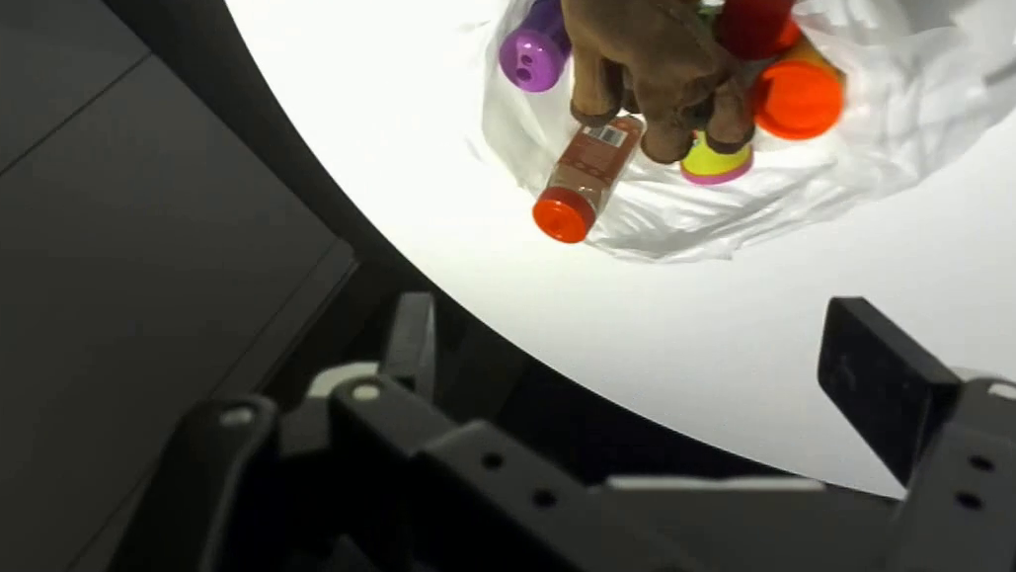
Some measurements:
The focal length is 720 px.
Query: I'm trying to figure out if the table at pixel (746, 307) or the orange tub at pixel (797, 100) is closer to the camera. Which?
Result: orange tub
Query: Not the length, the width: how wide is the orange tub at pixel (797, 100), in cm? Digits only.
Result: 5.2
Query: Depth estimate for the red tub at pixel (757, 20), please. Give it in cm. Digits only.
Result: 40.4
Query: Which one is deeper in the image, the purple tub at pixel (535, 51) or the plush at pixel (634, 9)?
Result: purple tub
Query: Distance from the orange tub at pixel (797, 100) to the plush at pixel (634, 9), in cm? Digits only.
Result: 12.2
